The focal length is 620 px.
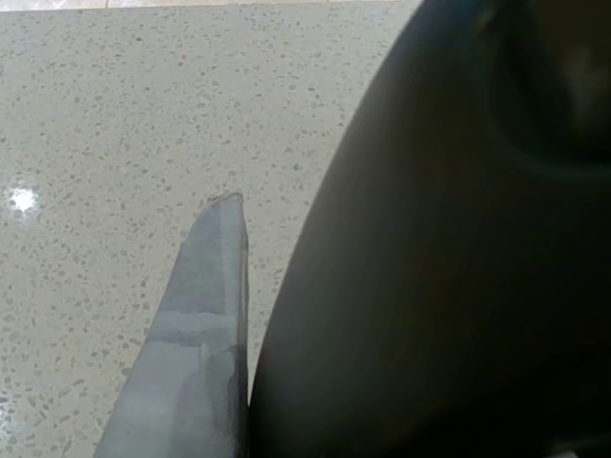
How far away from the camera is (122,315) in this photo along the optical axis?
0.309 meters

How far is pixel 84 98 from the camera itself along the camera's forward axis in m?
0.390

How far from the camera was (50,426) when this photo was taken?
0.277 m

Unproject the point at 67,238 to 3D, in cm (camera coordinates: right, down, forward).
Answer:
(-13.0, 0.5, 33.3)

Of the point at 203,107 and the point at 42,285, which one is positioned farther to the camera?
the point at 203,107

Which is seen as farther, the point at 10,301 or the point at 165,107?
the point at 165,107

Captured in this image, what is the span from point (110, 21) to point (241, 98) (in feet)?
0.399

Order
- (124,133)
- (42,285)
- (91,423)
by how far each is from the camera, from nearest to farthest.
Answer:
1. (91,423)
2. (42,285)
3. (124,133)

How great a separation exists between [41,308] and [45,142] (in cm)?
11.3

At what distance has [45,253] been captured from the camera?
327mm

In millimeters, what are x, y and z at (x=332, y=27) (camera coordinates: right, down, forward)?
(18, -136, 429)

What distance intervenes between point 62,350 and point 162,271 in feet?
0.211

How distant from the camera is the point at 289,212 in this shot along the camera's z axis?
34.6 cm

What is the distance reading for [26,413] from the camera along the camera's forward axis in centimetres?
28.0

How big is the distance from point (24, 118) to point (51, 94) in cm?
2.4

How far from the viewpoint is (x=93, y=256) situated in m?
0.327

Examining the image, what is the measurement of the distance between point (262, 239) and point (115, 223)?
0.269ft

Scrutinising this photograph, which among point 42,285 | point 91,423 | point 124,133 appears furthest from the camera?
point 124,133

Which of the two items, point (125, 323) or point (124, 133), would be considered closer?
point (125, 323)

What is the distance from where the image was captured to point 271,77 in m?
0.401

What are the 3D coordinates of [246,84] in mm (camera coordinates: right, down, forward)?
(-37, -91, 398)

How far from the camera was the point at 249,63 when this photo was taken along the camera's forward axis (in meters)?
0.409

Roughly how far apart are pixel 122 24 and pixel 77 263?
192 mm
